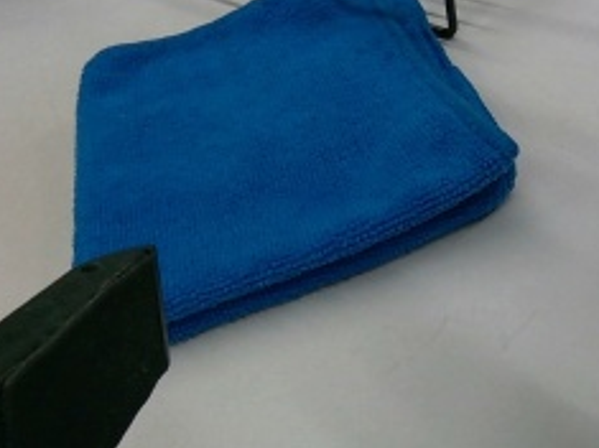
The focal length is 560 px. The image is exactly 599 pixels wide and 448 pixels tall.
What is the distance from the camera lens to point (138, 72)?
0.878 ft

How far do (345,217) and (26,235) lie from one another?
140 millimetres

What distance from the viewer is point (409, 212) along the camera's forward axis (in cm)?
17.0

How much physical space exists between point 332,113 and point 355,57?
3.4 cm

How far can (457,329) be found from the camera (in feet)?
0.51

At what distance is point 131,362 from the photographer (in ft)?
0.27

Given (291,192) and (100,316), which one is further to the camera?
(291,192)

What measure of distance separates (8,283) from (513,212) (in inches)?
7.39

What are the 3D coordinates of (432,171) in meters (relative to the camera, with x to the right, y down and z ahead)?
(0.043, -0.017, 0.176)

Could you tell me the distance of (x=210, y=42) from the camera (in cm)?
27.0

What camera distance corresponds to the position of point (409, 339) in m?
0.16

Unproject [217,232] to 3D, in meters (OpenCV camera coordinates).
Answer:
(-0.027, 0.003, 0.192)

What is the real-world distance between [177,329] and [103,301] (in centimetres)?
10.7

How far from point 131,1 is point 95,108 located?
14.3 cm

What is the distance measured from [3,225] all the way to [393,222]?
17.1 cm

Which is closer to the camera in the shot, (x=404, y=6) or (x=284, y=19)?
(x=404, y=6)

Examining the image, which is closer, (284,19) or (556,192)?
(556,192)

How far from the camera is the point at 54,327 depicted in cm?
7.0

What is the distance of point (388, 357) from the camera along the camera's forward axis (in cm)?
15.7

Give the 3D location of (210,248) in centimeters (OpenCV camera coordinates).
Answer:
(-2.9, 0.8, 18.9)

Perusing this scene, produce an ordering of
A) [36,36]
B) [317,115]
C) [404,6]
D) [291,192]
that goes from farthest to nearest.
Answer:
[36,36]
[404,6]
[317,115]
[291,192]

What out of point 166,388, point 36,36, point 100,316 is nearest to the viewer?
point 100,316

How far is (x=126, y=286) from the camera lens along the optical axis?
82 mm
